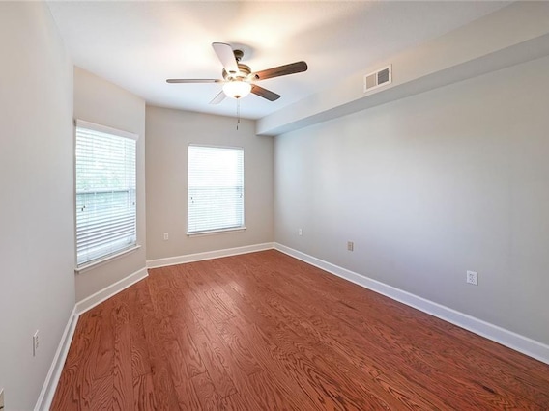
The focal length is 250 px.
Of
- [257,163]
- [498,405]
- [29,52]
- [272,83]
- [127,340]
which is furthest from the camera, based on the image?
[257,163]

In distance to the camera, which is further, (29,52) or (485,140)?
(485,140)

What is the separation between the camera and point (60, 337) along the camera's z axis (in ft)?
6.07

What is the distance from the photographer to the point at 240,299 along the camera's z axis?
292 centimetres

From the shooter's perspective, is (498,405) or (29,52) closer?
(29,52)

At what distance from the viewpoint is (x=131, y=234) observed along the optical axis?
329 cm

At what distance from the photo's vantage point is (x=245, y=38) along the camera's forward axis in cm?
212

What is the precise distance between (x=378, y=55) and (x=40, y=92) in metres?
2.76

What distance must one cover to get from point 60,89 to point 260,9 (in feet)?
5.54

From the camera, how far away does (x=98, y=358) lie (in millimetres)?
1867

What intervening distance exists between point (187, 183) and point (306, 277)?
8.09 feet

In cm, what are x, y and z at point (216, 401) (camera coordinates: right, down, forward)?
(-37, 122, 154)

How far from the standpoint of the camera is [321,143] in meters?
4.06

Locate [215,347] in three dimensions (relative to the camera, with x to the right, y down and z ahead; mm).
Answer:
(-495, 1173, 2052)

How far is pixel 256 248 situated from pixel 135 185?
2.58 metres

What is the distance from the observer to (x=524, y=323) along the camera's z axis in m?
2.16

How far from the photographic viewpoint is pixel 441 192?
2.66 meters

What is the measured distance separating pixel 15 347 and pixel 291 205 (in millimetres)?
4021

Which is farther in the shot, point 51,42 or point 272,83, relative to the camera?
point 272,83

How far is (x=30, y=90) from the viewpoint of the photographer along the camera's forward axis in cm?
135

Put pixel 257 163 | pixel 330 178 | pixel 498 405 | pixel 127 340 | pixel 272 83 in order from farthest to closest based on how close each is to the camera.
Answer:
pixel 257 163 > pixel 330 178 > pixel 272 83 > pixel 127 340 > pixel 498 405

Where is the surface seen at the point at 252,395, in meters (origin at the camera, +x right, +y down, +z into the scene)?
(-0.14, 1.21, 1.61)

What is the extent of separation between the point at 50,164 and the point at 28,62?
652 mm
